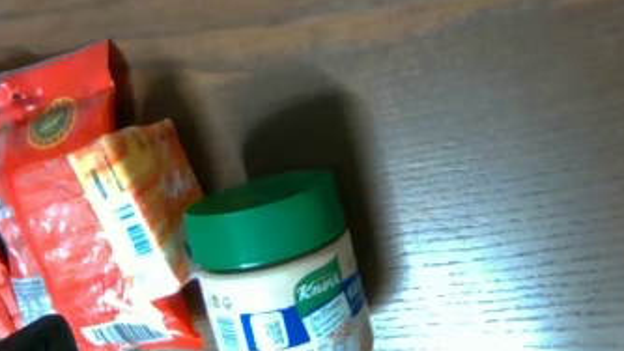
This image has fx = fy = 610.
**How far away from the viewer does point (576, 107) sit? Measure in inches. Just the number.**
9.4

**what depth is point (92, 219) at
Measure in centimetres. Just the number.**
29.0

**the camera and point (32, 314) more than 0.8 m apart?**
no

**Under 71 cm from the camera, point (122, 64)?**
yes

